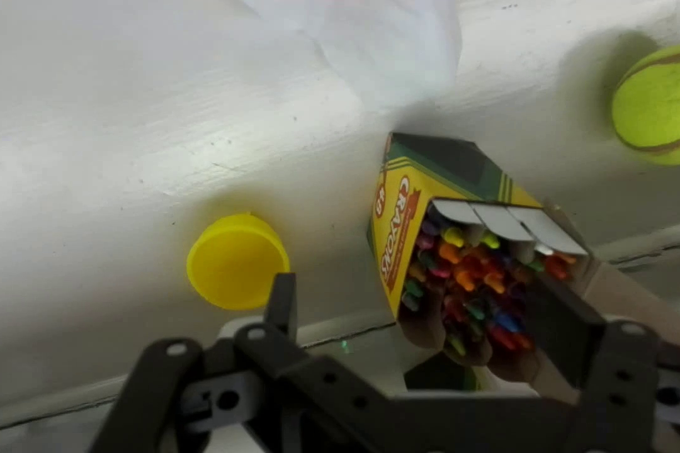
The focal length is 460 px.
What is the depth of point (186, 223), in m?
0.29
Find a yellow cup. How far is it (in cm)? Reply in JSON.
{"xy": [238, 220], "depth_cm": 27.5}
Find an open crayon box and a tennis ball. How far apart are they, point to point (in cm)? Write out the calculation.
Open crayon box: pixel (403, 226), depth ≈ 23.4 cm
Tennis ball: pixel (670, 104), depth ≈ 23.1 cm
Offset in the image plane ≈ 14.6 cm
Depth offset = 23.4 - 23.1 = 0.3 cm
Straight-line distance = √(offset in the image plane² + depth offset²) = √(14.6² + 0.3²) = 14.6 cm
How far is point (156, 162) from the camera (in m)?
0.27
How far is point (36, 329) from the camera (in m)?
0.33
